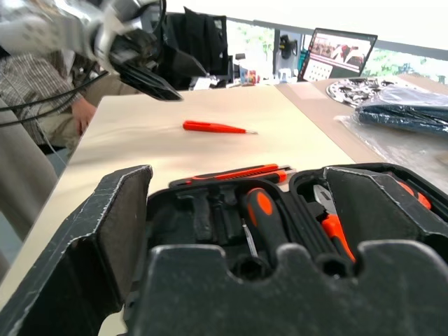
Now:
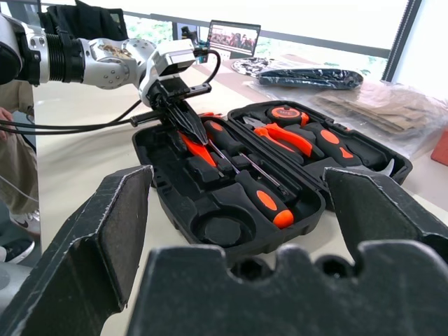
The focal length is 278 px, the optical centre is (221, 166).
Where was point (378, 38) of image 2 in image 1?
out of view
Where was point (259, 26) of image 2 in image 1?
[375, 36]
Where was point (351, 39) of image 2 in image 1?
out of view
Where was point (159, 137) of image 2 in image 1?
[181, 204]
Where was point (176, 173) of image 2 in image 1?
hidden
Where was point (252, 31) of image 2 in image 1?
[364, 43]
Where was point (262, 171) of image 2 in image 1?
hidden
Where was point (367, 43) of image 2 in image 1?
out of view
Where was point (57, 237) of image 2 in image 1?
on the gripper
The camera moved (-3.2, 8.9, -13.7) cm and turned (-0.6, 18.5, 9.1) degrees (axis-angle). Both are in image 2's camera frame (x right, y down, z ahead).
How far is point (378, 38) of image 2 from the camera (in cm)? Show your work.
Same point in image 1: out of view, so can't triangulate
Estimated depth ≈ 92.8 cm
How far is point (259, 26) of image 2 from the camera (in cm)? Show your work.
Same point in image 1: (375, 36)
Lens distortion: small
With the camera's turn undone = (375, 36) rotated by (0.6, -18.5, -9.1) degrees = (254, 32)
Disparity in y = 32 - 26 = 6 px, too small to triangulate
Estimated depth ≈ 100.0 cm
